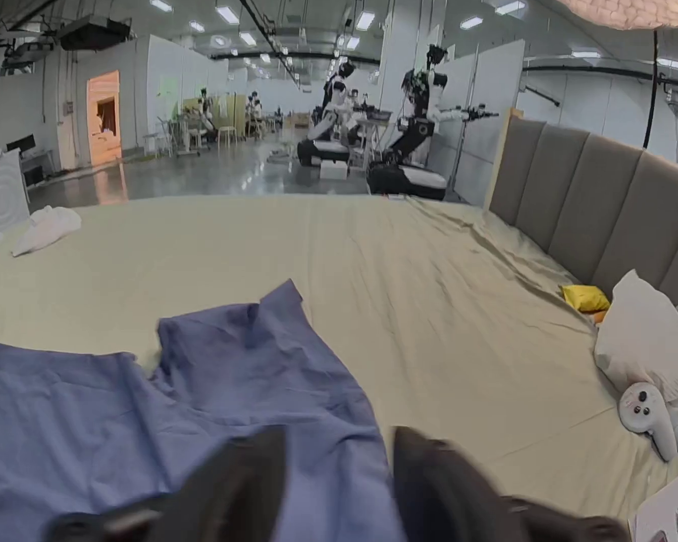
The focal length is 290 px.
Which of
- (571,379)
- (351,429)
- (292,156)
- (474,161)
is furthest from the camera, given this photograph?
(292,156)

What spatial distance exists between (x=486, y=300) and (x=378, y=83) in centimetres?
563.5

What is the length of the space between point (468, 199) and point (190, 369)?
9.993 feet

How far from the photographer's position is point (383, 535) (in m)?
0.131

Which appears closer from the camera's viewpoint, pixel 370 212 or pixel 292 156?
pixel 370 212

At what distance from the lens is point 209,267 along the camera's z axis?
0.418 meters

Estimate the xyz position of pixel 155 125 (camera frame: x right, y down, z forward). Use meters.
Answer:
(-4.010, -3.331, 5.046)

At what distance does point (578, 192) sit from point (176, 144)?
633.2 cm

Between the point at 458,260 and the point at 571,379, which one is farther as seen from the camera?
the point at 458,260

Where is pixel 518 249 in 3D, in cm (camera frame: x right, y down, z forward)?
(43.1, -6.2, 60.7)

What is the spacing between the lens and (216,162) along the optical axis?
13.121 feet

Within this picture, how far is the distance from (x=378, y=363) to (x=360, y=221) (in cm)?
41.7

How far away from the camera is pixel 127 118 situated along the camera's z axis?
4.679m

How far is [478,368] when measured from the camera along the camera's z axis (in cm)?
28.6

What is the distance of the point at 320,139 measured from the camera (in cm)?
371.4

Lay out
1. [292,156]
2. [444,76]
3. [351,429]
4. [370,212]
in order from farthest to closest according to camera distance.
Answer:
[292,156] > [444,76] > [370,212] > [351,429]

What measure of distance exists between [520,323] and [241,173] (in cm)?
362.7

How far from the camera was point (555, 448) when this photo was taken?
0.191m

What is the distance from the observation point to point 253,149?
16.219 feet

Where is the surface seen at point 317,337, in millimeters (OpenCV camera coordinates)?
(-22, 69, 292)

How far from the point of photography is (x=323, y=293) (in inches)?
15.05

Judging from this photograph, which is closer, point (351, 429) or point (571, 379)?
point (351, 429)

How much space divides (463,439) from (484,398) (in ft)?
0.195
